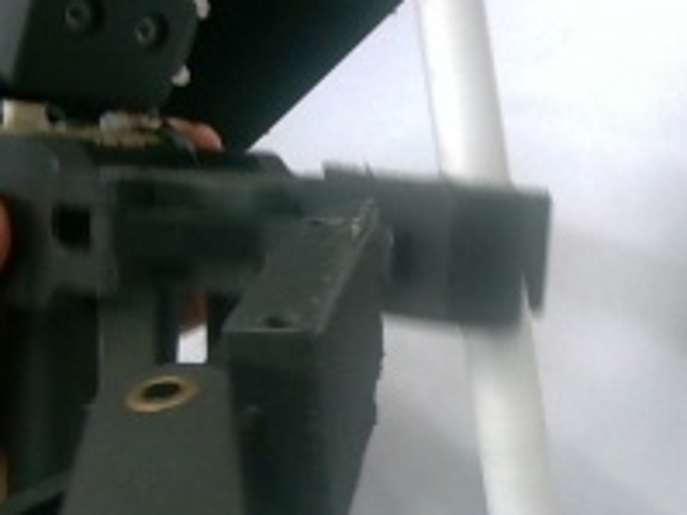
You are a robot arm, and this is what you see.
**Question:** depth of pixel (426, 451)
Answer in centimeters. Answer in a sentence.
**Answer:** Seen from the camera, pixel (426, 451) lies at a depth of 23.3 centimetres.

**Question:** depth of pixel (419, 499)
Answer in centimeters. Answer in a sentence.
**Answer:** Seen from the camera, pixel (419, 499) lies at a depth of 22.2 centimetres.

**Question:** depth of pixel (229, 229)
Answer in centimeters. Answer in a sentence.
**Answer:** Seen from the camera, pixel (229, 229) lies at a depth of 14.0 centimetres.

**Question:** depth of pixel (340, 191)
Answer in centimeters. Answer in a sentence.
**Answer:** Seen from the camera, pixel (340, 191) lies at a depth of 13.7 centimetres.

